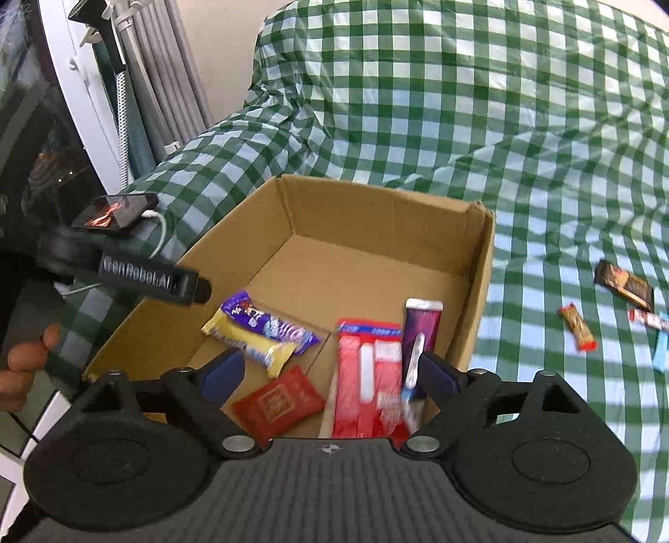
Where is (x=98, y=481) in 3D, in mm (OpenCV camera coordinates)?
(-42, 36, 35)

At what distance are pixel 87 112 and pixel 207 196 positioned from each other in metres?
0.823

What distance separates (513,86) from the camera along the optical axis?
407 mm

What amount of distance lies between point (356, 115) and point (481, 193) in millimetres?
285

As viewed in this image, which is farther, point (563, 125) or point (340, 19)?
point (340, 19)

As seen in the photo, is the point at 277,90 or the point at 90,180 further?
the point at 90,180

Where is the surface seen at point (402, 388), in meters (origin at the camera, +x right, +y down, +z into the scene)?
(0.062, 0.095, 0.256)

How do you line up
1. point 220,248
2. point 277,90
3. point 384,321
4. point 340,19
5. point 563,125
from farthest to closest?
point 277,90
point 340,19
point 563,125
point 220,248
point 384,321

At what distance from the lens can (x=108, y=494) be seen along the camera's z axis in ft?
0.110

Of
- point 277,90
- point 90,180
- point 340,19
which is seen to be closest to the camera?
point 340,19

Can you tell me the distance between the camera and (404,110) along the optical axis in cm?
52.1

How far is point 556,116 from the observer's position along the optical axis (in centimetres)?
38.8

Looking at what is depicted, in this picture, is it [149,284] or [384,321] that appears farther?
[384,321]

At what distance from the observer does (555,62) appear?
342 millimetres

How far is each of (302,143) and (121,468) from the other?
0.618 m

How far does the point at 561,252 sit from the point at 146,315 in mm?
547

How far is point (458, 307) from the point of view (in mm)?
330

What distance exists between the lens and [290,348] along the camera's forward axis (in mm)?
312

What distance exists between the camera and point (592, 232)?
1.245ft

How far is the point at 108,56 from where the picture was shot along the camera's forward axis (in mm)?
522

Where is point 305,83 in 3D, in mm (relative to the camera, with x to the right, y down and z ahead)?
(-54, -412, 563)

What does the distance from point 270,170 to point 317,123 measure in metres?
0.152

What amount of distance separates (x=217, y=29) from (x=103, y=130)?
1.667ft
